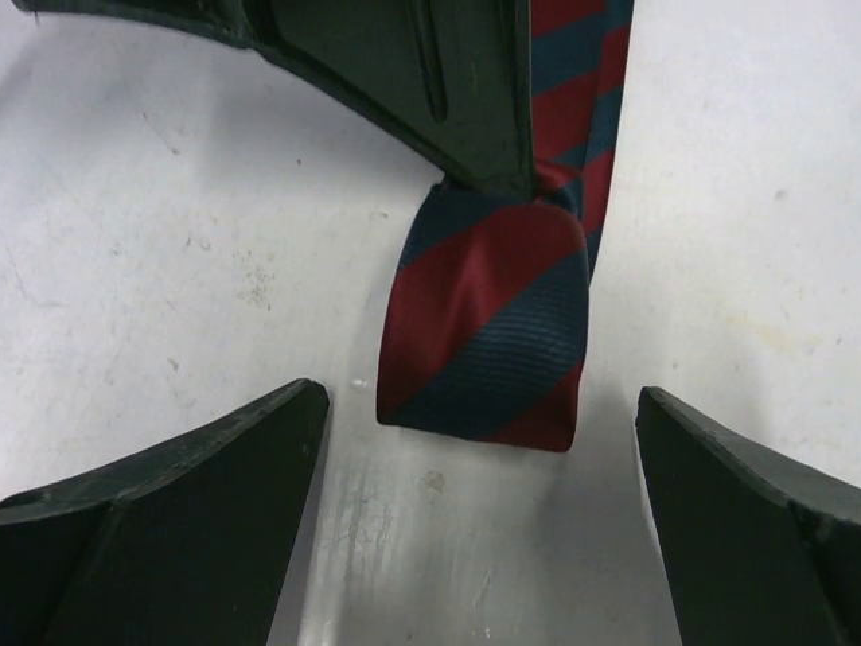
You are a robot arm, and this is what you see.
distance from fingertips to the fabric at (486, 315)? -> About 0.03 m.
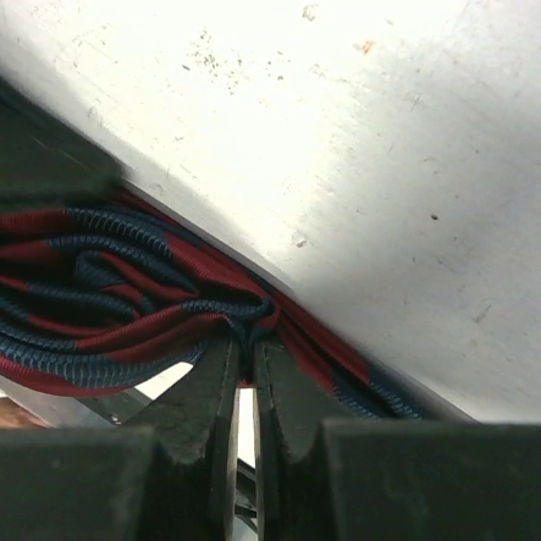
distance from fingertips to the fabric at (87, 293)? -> About 0.04 m.
